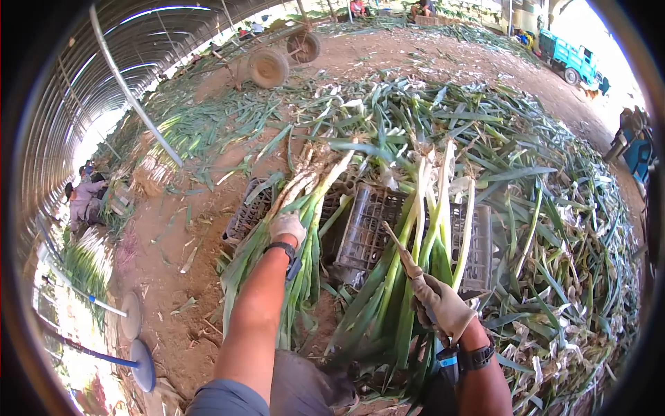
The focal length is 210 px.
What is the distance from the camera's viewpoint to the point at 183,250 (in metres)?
1.06

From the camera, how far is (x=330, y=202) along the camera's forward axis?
734mm

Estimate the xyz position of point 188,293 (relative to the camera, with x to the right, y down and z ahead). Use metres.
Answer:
(-0.842, 0.437, 0.906)

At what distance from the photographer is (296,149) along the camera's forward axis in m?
1.30

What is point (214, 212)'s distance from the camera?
1.17m

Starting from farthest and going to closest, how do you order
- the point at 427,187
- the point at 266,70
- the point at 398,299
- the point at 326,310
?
the point at 266,70 → the point at 326,310 → the point at 427,187 → the point at 398,299

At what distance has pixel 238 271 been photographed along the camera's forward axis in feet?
1.99

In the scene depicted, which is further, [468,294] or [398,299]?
[468,294]

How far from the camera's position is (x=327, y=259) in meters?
0.62

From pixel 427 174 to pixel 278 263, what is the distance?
0.50 m

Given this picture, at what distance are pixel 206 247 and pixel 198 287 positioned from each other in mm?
243

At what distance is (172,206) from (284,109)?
1221mm

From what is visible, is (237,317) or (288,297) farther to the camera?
(288,297)

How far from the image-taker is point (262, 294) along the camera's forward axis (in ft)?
1.10

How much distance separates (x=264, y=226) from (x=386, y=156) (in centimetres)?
64.8

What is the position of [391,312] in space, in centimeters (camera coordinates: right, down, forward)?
(13.1, 24.6, 48.7)

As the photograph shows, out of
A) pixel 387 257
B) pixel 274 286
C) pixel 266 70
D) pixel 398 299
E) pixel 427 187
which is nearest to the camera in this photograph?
pixel 274 286

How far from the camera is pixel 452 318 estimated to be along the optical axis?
0.27 meters

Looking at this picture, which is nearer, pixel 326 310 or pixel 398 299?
pixel 398 299

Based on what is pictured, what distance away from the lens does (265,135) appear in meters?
1.47

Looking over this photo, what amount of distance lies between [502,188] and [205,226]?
161.3cm

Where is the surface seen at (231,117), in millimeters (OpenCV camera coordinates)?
(-1065, -954, 1738)

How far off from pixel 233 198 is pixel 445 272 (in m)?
1.20
